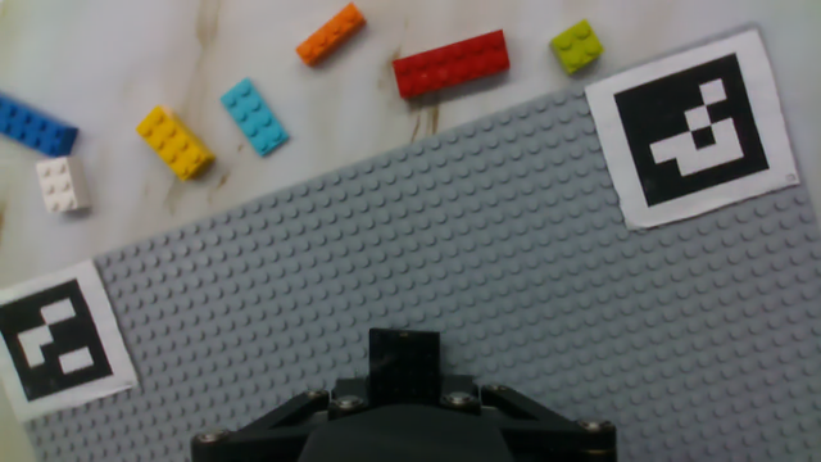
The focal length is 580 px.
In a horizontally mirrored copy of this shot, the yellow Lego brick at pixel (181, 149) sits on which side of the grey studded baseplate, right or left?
Right.

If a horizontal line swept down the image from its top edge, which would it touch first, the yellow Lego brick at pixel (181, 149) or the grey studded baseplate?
The yellow Lego brick.

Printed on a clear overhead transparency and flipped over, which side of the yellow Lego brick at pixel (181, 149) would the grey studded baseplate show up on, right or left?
Left.

